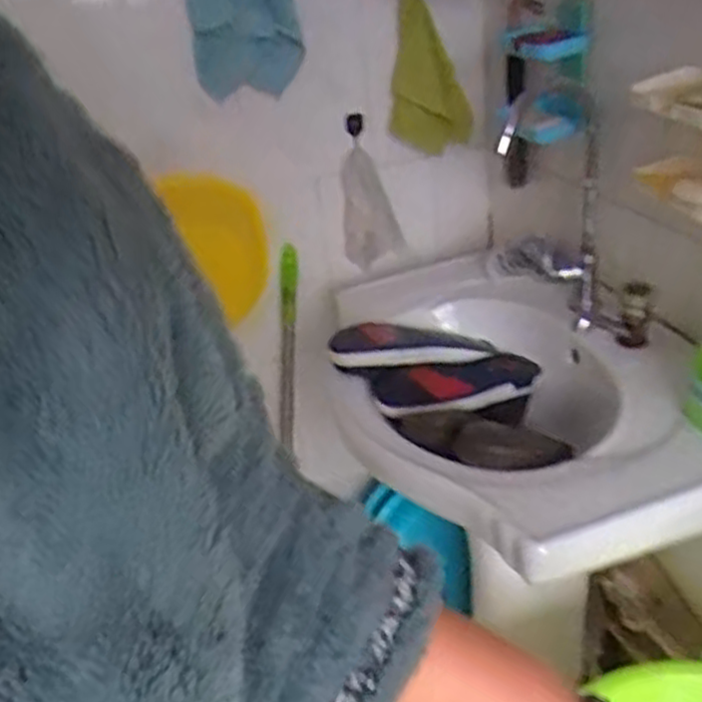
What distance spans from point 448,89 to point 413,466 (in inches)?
22.03

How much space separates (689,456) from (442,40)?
0.65 metres

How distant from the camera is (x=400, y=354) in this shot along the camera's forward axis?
0.98 metres

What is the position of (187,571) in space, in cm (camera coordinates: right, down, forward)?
(-4.0, 5.4, 18.9)

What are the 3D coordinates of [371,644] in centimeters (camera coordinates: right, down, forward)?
(1.0, 13.9, 36.3)

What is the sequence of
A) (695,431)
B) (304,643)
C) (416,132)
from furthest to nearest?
(416,132) > (695,431) > (304,643)

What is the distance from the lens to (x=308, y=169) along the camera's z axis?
3.777 ft

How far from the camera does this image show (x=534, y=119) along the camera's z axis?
0.99 m

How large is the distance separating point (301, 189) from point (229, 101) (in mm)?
169

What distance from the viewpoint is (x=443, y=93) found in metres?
1.07

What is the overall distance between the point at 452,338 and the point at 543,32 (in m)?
0.42

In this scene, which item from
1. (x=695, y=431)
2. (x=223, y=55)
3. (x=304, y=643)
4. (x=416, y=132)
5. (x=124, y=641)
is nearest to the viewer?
(x=124, y=641)

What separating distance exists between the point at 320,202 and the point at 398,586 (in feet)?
2.84

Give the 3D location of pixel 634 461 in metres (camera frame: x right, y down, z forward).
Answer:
(0.282, 0.109, 0.757)

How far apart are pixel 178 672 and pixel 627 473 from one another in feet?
2.11

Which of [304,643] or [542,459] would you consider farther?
[542,459]

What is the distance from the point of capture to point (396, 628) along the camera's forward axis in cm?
36.7

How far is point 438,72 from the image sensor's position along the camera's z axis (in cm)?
106.5

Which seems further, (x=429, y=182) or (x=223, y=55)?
(x=429, y=182)

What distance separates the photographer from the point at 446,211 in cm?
120.2

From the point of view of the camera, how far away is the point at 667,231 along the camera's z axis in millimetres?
861

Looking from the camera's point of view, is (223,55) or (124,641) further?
(223,55)

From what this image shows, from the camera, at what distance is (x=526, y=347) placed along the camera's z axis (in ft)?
3.31
